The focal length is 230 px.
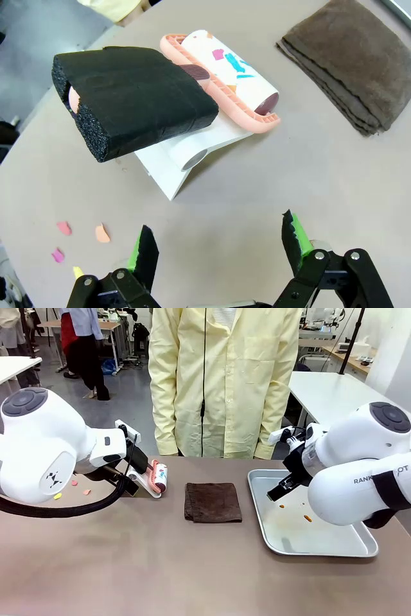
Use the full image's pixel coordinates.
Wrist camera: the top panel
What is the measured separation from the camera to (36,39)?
872mm

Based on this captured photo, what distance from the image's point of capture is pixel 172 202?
0.247m

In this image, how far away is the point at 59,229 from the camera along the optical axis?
0.265 metres

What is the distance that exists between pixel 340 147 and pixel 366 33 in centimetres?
18.2

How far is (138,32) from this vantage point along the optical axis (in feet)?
0.920

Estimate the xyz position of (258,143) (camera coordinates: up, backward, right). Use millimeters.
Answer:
(25, -242, 52)

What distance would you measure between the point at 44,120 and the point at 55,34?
106.4cm

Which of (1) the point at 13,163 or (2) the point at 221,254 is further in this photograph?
(1) the point at 13,163

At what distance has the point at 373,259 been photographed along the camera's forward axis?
208 millimetres

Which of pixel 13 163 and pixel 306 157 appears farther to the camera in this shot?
pixel 13 163

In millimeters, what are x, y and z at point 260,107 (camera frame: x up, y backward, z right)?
(49, -187, 42)

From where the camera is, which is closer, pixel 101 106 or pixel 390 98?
pixel 101 106

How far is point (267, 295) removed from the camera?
0.728 ft

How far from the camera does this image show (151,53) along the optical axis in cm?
15.3

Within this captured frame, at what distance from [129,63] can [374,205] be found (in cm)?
27.6

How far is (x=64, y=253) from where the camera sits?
0.853ft

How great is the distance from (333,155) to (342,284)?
17.6 cm

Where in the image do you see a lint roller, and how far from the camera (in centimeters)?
[225,67], 18.7 centimeters
